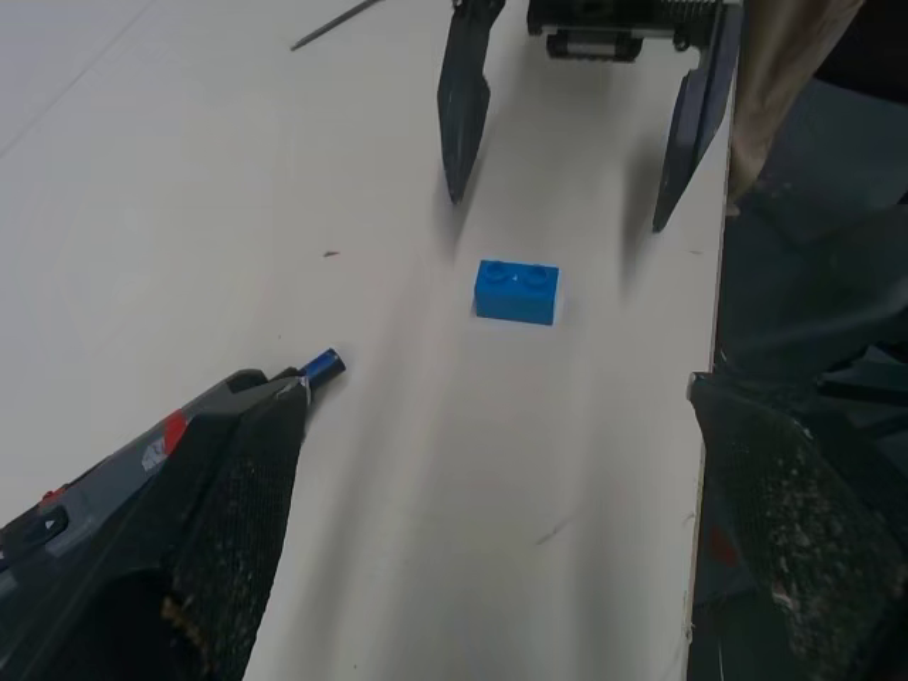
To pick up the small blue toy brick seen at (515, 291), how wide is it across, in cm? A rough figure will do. 3
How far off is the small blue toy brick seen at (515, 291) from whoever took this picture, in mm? 221
